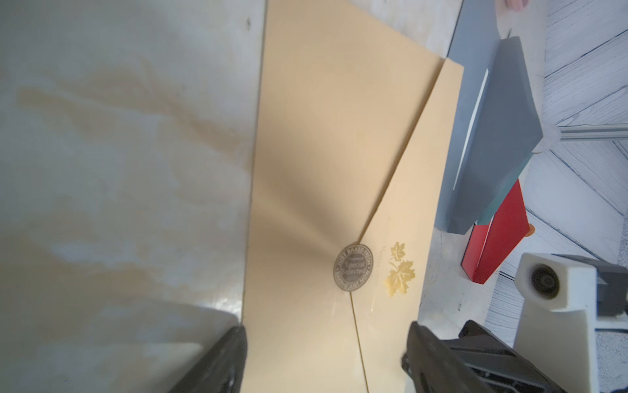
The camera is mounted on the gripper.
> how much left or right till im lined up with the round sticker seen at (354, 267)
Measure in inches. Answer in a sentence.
The lateral move that lines the hand up with the round sticker seen at (354, 267) is 0.7 in right.
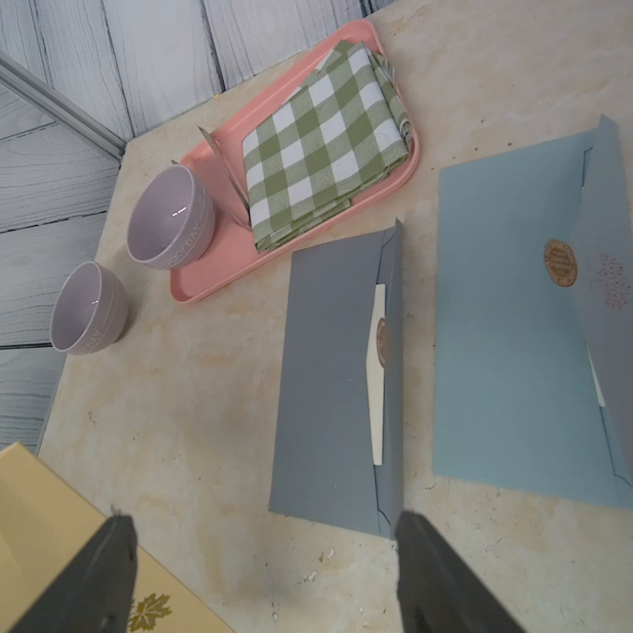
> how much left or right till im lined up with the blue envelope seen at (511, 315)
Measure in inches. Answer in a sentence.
The lateral move that lines the hand up with the blue envelope seen at (511, 315) is 6.3 in right.
